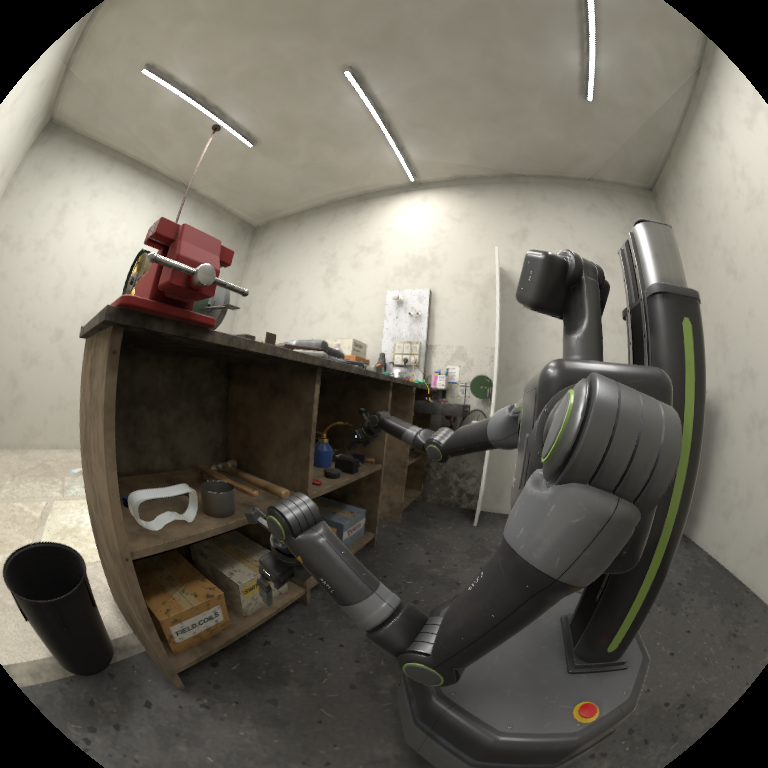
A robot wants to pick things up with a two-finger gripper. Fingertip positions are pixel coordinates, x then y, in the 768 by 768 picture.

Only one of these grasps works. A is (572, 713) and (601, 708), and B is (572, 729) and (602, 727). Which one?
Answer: A

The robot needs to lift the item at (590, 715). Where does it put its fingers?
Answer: [[573, 713], [600, 708]]

